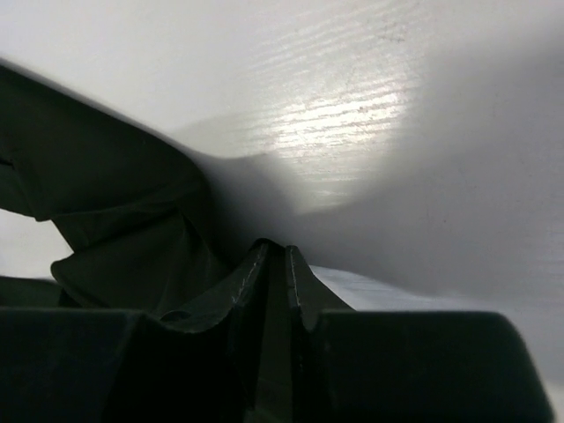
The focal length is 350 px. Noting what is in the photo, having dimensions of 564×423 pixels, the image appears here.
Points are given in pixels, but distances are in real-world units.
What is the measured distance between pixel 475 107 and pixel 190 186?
113 mm

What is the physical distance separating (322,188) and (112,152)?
0.112 meters

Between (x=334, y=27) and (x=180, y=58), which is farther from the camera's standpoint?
(x=180, y=58)

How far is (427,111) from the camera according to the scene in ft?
0.325

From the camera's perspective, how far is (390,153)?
0.360 feet

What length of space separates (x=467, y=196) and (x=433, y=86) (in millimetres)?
34

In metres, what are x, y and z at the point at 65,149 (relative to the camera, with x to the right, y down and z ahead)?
(-0.127, -0.034, 0.194)

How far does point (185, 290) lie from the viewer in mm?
188

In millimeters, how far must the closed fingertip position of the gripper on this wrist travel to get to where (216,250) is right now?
36

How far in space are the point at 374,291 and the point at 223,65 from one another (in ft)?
0.339

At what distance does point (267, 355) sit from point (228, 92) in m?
0.122

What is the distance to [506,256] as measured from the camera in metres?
0.104

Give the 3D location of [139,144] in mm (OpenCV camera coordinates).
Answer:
(-71, -30, 162)

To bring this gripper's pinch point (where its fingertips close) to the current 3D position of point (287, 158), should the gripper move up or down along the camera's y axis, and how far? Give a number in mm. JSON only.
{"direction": "up", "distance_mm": 38}

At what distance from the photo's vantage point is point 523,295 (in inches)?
4.17

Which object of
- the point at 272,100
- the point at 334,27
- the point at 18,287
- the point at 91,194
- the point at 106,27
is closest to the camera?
the point at 334,27

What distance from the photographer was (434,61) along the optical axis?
0.093 m

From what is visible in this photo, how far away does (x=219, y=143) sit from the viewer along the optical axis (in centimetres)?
14.5

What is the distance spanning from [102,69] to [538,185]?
0.184 metres

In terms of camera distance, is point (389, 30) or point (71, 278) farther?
point (71, 278)

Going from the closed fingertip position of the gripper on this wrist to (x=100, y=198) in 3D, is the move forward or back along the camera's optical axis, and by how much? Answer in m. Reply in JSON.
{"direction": "forward", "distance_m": 0.043}

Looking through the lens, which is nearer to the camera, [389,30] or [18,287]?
[389,30]

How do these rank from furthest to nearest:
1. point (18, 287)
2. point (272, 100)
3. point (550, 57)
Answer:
1. point (18, 287)
2. point (272, 100)
3. point (550, 57)

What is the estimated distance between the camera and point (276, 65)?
0.118 m

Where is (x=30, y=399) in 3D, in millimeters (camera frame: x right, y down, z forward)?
(-22, 16, 29)

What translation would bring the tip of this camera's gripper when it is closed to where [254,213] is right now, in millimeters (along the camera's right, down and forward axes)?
(-10, -17, 2)

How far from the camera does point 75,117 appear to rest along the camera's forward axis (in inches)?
7.07
